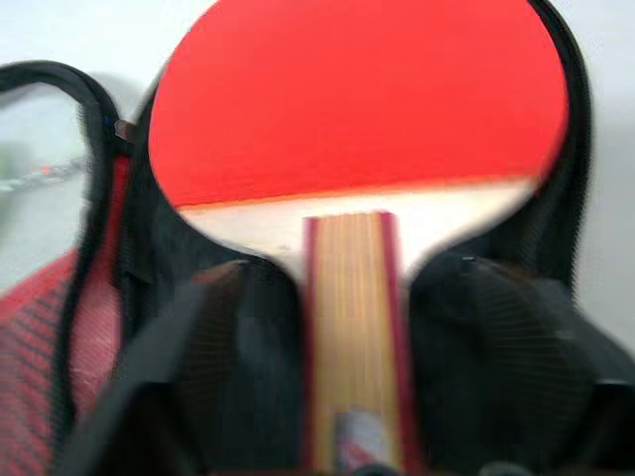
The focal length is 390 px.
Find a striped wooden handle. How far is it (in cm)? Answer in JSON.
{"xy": [347, 346], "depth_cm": 10.5}
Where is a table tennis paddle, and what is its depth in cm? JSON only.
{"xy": [375, 119], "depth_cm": 14.3}
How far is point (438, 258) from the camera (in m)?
0.112
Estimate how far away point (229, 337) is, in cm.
9.2
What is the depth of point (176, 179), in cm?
15.4
